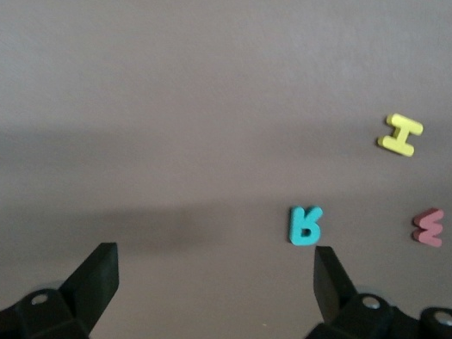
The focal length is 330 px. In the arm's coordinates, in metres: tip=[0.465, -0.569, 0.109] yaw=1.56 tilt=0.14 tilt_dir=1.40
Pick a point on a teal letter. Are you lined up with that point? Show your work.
Teal letter: pixel (305, 231)
Spot straight below the gripper: (206, 196)
Offset right in the picture ≈ 0.083 m
Offset up in the picture ≈ -0.035 m
Picture right, in the arm's axes = (cos(yaw), sin(yaw)) = (cos(1.56), sin(1.56)) = (0.011, 1.000)
Picture up, in the arm's axes = (-sin(yaw), cos(yaw)) = (-1.000, 0.011)
Move = offset right * picture right + offset up * picture up = 0.083 * (0.011, 1.000) + (-0.035) * (-1.000, 0.011) = (0.036, 0.083) m
New position = tip + move = (0.465, -0.569) + (0.036, 0.083) = (0.501, -0.486) m
Length of the move = sqrt(0.036^2 + 0.083^2) = 0.090 m
Lined up (within 0.02 m)? 0.090 >= 0.02, so no
